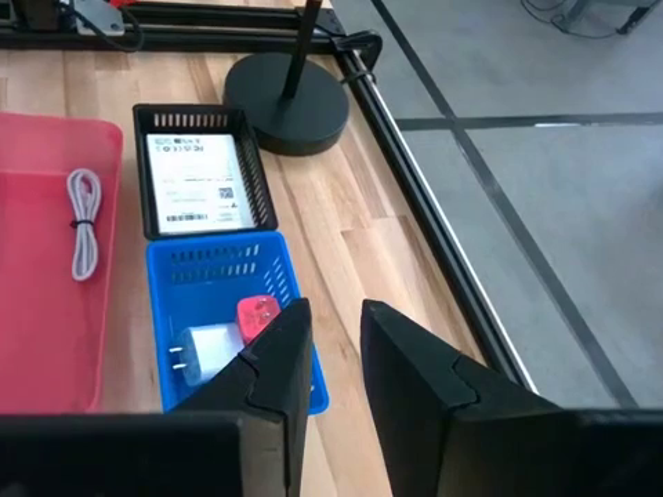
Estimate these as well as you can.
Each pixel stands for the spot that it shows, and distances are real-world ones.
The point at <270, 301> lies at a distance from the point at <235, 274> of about 0.057 metres.
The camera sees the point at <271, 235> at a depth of 0.380 metres.
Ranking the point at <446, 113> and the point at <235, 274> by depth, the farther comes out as the point at <446, 113>.
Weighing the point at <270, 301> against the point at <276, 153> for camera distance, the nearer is the point at <270, 301>.
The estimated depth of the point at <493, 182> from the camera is 1.891 metres.
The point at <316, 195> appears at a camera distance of 0.494 metres.
